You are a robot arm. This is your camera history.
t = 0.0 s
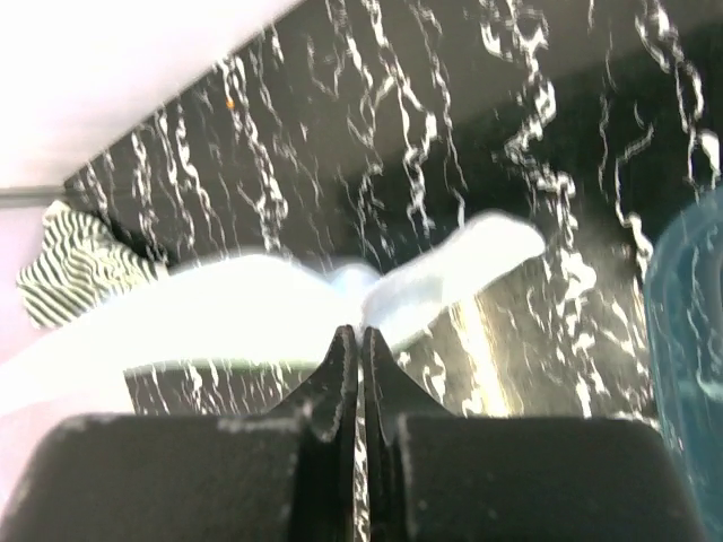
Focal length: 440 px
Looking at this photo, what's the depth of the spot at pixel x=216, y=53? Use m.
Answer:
0.546 m.
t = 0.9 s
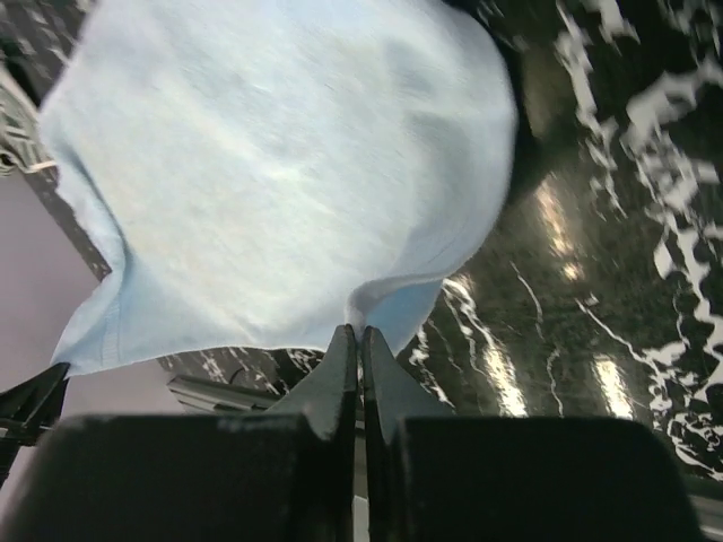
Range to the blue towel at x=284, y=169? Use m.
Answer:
0.291 m.
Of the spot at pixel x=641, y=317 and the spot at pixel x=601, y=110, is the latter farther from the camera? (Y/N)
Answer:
N.
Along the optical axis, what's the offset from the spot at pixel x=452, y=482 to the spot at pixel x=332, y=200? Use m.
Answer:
0.250 m.
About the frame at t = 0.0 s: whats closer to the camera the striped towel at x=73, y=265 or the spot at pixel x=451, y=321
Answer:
The spot at pixel x=451, y=321.
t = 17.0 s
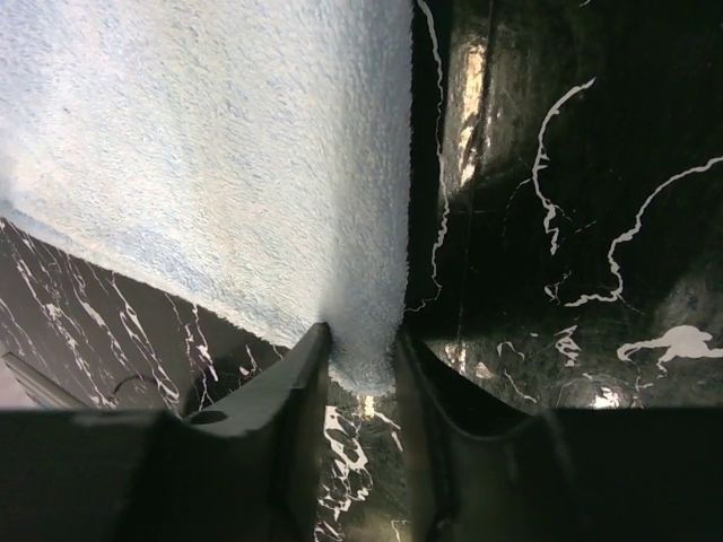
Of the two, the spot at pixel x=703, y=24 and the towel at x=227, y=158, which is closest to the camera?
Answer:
The spot at pixel x=703, y=24.
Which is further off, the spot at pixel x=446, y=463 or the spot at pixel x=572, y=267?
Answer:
The spot at pixel x=572, y=267.
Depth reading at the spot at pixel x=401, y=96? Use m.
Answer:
0.105 m.
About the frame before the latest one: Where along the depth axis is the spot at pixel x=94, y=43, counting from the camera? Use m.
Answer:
0.332 m.
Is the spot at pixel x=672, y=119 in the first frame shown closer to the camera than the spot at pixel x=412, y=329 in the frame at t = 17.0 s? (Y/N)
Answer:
N.
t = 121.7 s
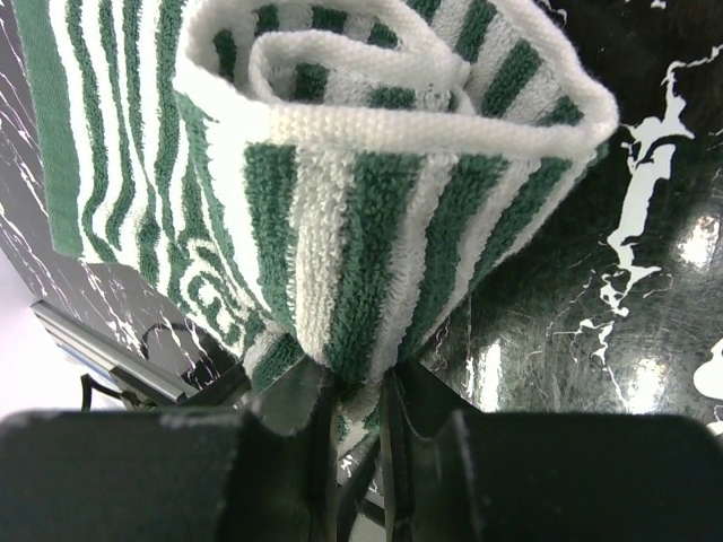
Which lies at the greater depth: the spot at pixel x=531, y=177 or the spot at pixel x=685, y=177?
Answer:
The spot at pixel x=685, y=177.
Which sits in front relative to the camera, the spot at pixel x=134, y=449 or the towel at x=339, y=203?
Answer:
The spot at pixel x=134, y=449.
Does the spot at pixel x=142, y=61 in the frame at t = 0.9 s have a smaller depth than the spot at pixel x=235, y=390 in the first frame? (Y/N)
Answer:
Y.
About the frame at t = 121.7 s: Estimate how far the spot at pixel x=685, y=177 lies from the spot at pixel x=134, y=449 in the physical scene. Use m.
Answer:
0.117 m.
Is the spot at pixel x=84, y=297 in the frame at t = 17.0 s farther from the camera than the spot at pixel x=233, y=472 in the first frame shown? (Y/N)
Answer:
Y.
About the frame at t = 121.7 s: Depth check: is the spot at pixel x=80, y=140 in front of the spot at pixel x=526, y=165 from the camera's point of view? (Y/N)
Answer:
N.
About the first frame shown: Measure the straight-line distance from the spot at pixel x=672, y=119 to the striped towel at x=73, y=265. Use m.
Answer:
0.856 m.
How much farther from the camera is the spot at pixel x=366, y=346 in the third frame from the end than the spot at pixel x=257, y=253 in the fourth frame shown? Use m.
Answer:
0.033 m.
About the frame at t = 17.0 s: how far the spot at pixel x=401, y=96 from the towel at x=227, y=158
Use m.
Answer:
0.066 m.
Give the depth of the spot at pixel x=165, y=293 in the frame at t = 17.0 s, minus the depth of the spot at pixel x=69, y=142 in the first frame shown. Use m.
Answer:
-0.448 m.
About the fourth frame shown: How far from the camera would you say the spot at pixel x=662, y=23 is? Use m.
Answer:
0.088 m.
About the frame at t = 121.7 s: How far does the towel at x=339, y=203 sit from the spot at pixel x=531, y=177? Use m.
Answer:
0.033 m.
